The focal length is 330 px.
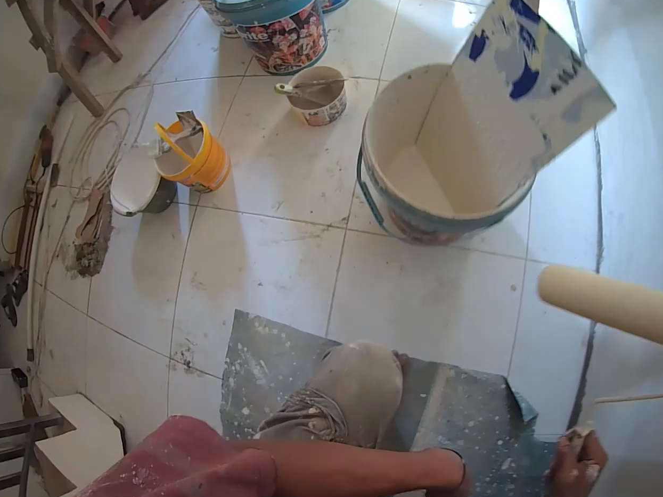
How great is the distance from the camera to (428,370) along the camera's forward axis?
796 mm

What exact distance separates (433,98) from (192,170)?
658 millimetres

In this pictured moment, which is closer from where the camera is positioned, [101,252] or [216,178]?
[216,178]

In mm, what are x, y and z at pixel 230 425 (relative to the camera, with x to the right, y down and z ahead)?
(-330, 536, 873)

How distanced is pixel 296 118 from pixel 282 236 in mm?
381

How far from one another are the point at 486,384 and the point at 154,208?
1.181 metres

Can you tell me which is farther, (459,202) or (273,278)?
(273,278)

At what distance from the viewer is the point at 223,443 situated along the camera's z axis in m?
0.230

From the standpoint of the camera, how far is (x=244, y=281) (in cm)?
93.7

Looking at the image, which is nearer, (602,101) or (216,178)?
(602,101)

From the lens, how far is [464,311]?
0.803 m

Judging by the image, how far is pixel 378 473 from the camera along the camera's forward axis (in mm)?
295

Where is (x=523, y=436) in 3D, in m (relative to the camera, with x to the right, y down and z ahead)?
(0.530, 0.556, 0.712)

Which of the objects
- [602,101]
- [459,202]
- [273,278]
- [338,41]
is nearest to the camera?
[602,101]

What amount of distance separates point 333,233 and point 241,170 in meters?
0.368

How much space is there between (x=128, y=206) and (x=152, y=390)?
0.642 metres

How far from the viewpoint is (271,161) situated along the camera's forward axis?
3.204ft

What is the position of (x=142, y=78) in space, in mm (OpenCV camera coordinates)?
(-974, -817, 1263)

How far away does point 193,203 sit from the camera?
1.023 m

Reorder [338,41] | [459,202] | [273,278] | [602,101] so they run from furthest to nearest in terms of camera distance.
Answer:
[338,41] > [273,278] > [459,202] > [602,101]

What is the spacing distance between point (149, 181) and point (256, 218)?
0.369 meters

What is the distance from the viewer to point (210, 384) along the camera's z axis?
915 millimetres

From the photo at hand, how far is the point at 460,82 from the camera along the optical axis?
51.8 centimetres
